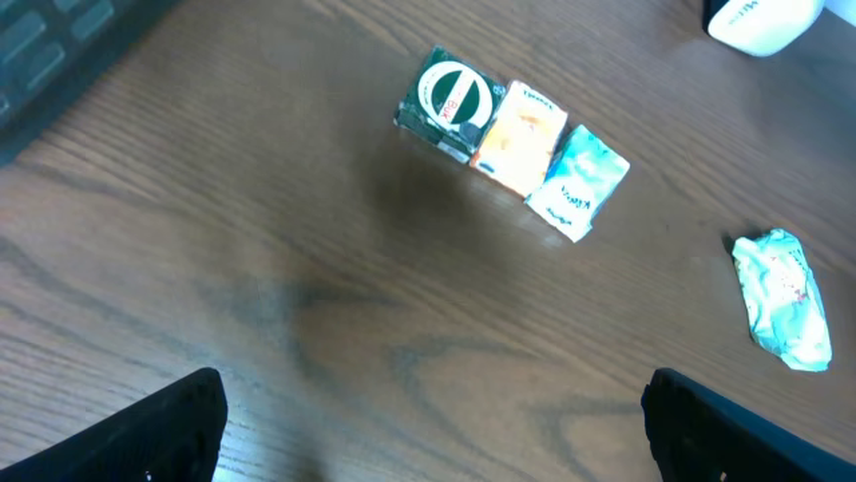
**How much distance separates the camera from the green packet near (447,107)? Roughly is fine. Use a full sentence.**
From where the picture was taken, the green packet near (447,107) is about 304 mm away.

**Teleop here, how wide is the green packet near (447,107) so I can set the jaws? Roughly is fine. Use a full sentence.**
From the image, the width of the green packet near (447,107) is estimated at 59 mm.

